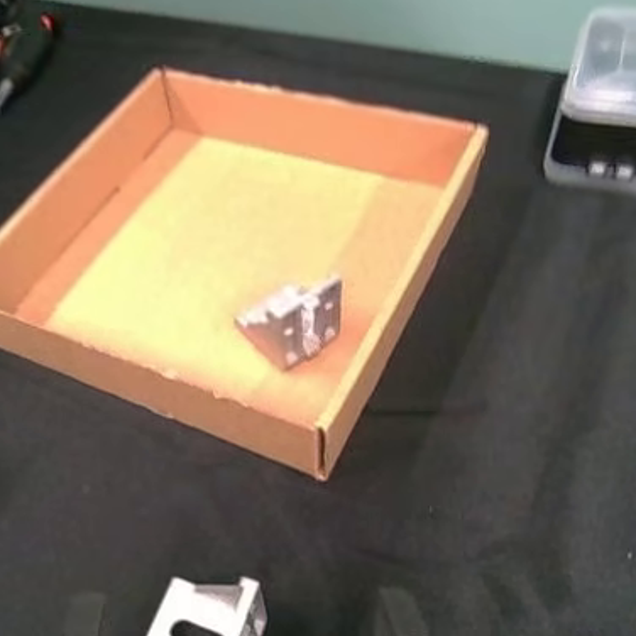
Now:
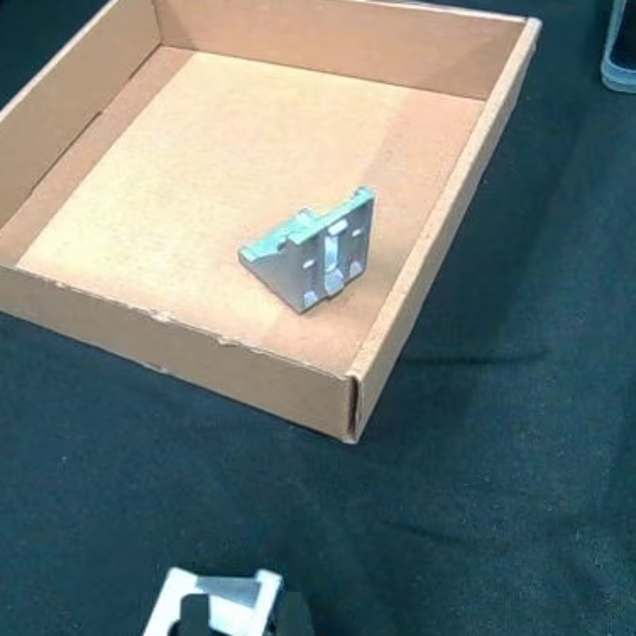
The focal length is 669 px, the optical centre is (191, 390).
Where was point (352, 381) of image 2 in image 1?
[319, 431]
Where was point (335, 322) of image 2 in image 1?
[312, 379]
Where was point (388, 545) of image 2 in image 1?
[349, 563]
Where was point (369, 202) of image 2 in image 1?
[338, 283]
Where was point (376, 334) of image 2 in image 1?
[340, 393]
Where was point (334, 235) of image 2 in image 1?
[309, 309]
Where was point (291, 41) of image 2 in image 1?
[283, 133]
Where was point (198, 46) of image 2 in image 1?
[204, 131]
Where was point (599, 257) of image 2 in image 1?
[533, 327]
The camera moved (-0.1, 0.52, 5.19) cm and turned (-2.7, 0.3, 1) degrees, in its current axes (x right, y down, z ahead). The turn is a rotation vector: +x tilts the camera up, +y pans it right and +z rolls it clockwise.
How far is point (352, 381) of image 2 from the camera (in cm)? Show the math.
In image 1: (319, 431)
Lens distortion: small
With the camera's turn undone = (319, 431) rotated by (2.7, -0.3, -1) degrees = (316, 397)
Parallax in x = 316 − 352 = -36 px
Pixels from centre = 316 − 191 = 125 px
Depth = (focal length × move right − pixels from centre × move ahead) ÷ parallax = (669 × (-0.1) − 125 × 5.19) ÷ (-36) = (-66.9 − 648.75) ÷ (-36) = -715.65 ÷ (-36) = 19.9 cm
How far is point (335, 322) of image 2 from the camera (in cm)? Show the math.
In image 1: (312, 379)
Lens distortion: small
With the camera's turn undone = (312, 379) rotated by (2.7, -0.3, -1) degrees = (308, 345)
Parallax in x = 308 − 335 = -27 px
Pixels from centre = 308 − 191 = 117 px
Depth = (focal length × move right − pixels from centre × move ahead) ÷ parallax = (669 × (-0.1) − 117 × 5.19) ÷ (-27) = (-66.9 − 607.23) ÷ (-27) = -674.13 ÷ (-27) = 25.0 cm
